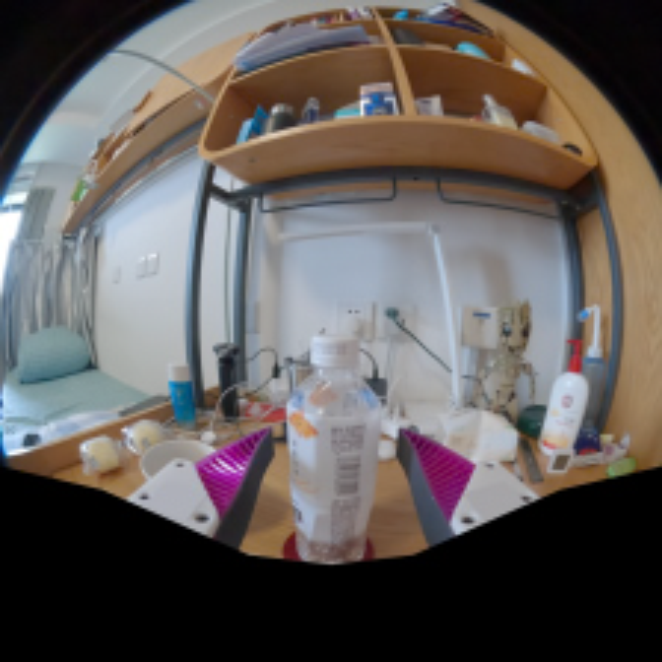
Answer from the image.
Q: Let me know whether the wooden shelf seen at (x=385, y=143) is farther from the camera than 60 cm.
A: No
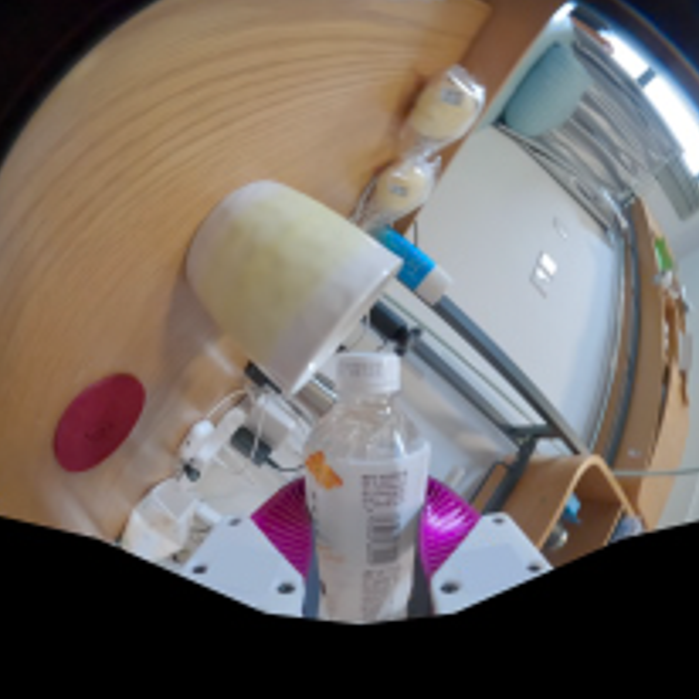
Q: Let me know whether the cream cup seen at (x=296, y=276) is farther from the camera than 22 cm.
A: No
